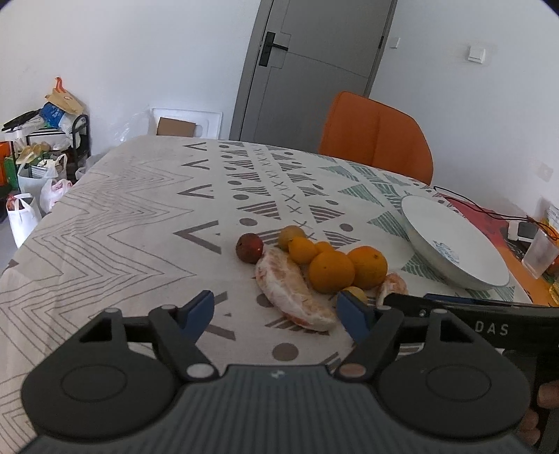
Input: Splitting the image down the middle and listing items per half, on which half's list, right or left, does the white plate seen at (463, 254) appear?
Output: Right.
Input: The white plate seen at (463, 254) would linger in the frame longest under a pan in which direction, right or left?
Output: Right.
